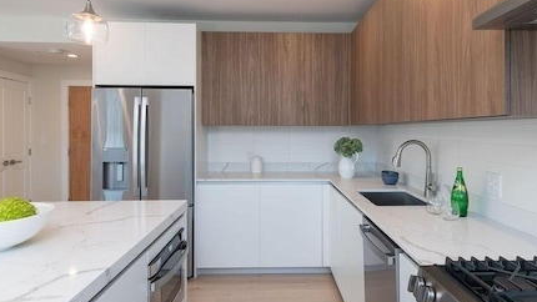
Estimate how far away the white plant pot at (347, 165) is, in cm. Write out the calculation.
Edges: (348, 156), (348, 179)
Actual size ≈ 21.9 cm
Size in pixels = 179 - 156 = 23 px
Focal length ≈ 350 px
Distance from the camera = focal length * actual size / size in pixels = 350 * 21.9 / 23 = 333.3 cm
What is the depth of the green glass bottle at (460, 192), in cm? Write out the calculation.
Edges: (459, 167), (459, 217)
Actual size ≈ 25.9 cm
Size in pixels = 217 - 167 = 50 px
Distance from the camera = focal length * actual size / size in pixels = 350 * 25.9 / 50 = 181.3 cm
